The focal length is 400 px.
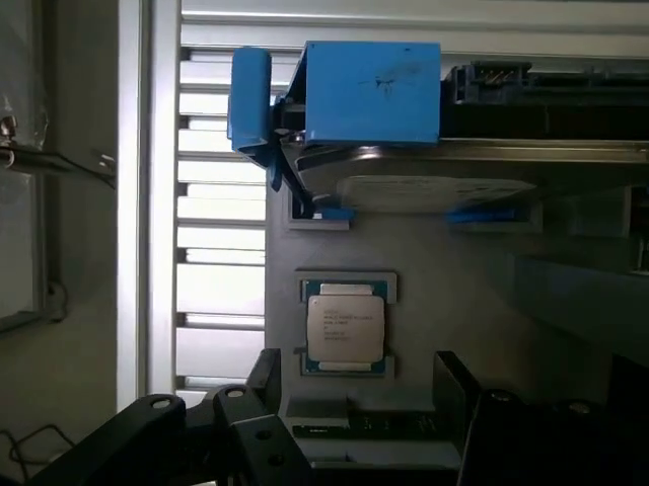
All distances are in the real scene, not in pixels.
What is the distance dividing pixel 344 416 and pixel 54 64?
3.977ft

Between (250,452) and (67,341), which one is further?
(67,341)

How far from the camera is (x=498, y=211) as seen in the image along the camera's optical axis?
20.3 centimetres

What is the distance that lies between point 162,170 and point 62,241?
1.023 metres

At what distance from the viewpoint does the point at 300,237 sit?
233 mm

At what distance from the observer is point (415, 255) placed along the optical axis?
23.1 cm

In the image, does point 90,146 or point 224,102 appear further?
point 90,146

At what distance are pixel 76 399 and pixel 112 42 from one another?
96.5 cm

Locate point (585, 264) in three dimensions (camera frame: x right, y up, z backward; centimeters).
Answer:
(15.0, -1.0, -22.6)

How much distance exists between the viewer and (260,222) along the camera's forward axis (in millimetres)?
240

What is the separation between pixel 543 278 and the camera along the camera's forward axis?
0.645 ft

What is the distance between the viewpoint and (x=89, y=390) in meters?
1.090

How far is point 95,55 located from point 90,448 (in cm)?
121.0

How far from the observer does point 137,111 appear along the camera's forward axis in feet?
0.777

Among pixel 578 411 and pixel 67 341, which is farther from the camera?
pixel 67 341

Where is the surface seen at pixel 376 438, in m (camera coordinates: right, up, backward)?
(0.028, -0.102, -0.212)

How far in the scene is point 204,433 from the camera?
9.6 cm

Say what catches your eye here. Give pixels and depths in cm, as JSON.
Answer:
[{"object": "cpu", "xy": [346, 327], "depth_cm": 22.1}]
